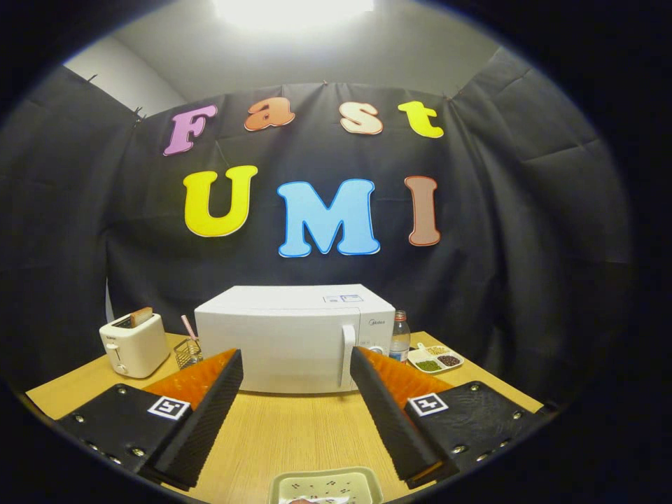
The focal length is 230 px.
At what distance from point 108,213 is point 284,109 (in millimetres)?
972

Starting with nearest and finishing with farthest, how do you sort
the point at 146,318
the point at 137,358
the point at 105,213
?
the point at 137,358, the point at 146,318, the point at 105,213

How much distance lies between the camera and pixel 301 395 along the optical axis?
399 mm

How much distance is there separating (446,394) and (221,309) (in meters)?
0.42

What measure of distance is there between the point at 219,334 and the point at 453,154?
1.09 meters

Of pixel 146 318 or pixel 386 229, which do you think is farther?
pixel 386 229

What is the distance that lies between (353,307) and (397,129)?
850 millimetres

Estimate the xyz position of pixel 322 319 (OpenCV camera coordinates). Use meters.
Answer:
(-0.022, 0.138, 0.393)

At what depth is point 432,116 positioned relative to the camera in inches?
32.52

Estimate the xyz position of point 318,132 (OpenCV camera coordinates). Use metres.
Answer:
(-0.047, -0.542, 0.794)

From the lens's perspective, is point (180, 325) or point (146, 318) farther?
point (180, 325)

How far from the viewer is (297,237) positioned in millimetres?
770

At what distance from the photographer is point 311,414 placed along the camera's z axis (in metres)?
0.33

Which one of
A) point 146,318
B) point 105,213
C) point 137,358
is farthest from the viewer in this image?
point 105,213

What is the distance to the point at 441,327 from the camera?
2.624 ft

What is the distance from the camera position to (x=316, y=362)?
15.57 inches

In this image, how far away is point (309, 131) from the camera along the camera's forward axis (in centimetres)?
79.2

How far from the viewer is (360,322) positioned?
40.0 centimetres

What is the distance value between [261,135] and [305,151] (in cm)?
21.3

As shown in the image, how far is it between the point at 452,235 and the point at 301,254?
57.7 centimetres

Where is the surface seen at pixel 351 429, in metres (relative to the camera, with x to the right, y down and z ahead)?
(0.047, 0.360, 0.290)

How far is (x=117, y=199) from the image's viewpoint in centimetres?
66.5

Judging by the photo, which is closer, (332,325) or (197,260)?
(332,325)
